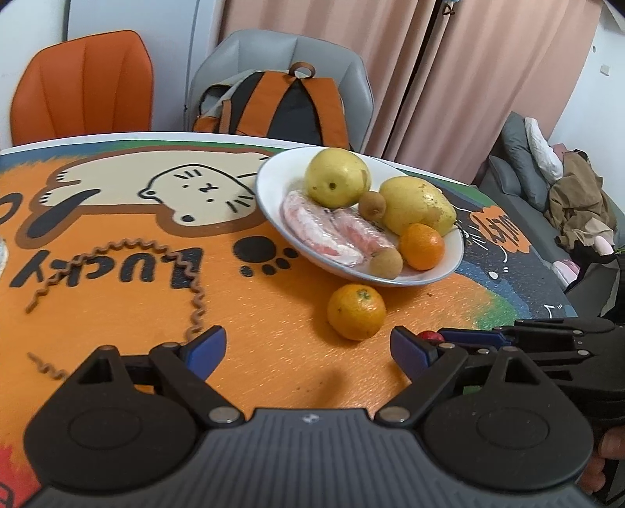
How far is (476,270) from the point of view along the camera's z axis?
11.97 inches

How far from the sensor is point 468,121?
148.5 centimetres

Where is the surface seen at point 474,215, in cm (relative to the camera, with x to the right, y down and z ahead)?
(26.5, -7.2, 41.0)

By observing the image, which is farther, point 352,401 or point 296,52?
point 296,52

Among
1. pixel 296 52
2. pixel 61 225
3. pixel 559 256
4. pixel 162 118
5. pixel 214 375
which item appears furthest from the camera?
pixel 559 256

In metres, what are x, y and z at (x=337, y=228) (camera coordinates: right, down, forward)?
(0.024, -0.028, 0.248)

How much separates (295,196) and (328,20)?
1308mm

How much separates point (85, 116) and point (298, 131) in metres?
0.689

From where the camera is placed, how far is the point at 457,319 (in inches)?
9.50

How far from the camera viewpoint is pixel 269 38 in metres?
0.625

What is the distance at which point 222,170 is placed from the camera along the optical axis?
318 millimetres

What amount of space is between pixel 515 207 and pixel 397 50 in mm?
1182

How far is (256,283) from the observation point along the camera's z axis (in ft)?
0.717

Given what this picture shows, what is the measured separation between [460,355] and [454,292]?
201 millimetres

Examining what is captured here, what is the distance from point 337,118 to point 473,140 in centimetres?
150.4

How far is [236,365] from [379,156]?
1627 mm

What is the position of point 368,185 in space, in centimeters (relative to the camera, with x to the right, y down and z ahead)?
(5.7, -7.2, 27.2)

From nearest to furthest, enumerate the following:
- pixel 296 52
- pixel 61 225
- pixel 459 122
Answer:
pixel 61 225
pixel 296 52
pixel 459 122

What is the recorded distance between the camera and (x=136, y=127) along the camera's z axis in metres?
0.703

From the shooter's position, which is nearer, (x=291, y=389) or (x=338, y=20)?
(x=291, y=389)

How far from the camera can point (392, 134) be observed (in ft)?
4.967

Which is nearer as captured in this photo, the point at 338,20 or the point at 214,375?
the point at 214,375

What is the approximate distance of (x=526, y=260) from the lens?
0.363m
